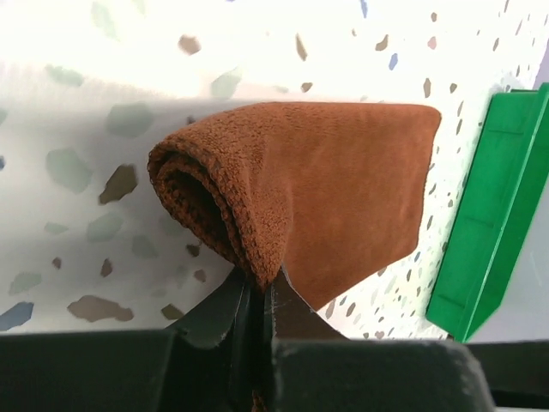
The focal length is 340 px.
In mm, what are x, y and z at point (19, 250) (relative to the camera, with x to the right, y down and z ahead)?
(-98, 16, 125)

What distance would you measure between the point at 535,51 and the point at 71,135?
0.666 meters

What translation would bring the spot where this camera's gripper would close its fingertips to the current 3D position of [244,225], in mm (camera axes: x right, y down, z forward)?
(-3, -19, -38)

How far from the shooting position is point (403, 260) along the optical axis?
393 mm

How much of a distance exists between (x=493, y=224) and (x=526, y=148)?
10.3cm

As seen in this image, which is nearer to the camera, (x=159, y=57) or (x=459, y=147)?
(x=159, y=57)

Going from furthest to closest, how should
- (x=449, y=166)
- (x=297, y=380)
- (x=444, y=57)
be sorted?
(x=449, y=166)
(x=444, y=57)
(x=297, y=380)

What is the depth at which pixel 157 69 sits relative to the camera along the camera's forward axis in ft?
0.460

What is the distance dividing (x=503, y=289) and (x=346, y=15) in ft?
2.060

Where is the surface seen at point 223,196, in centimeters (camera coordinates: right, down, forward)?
(-1.9, -0.4, 11.0)

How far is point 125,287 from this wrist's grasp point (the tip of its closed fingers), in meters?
0.068

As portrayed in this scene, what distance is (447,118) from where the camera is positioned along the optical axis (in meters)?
0.362

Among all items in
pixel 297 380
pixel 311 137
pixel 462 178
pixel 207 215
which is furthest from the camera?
pixel 462 178

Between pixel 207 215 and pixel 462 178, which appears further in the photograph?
pixel 462 178

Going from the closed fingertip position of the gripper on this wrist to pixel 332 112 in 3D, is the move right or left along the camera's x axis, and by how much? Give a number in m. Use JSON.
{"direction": "right", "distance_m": 0.038}

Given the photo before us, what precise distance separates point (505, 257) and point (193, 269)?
64.7cm

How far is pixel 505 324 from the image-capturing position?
64.5 cm

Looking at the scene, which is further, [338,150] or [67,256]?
[338,150]

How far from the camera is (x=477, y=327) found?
1.743 ft

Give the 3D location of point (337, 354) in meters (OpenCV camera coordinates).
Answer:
(0.006, 0.014, 0.032)

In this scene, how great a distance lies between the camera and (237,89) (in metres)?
0.170

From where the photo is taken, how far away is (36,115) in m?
0.117

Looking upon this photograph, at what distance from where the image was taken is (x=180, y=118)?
0.154m

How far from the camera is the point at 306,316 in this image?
0.272ft

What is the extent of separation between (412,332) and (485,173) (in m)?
0.252

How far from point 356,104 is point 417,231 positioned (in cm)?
19.4

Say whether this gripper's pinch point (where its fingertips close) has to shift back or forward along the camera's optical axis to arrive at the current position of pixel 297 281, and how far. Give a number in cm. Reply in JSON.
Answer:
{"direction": "forward", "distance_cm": 7.2}
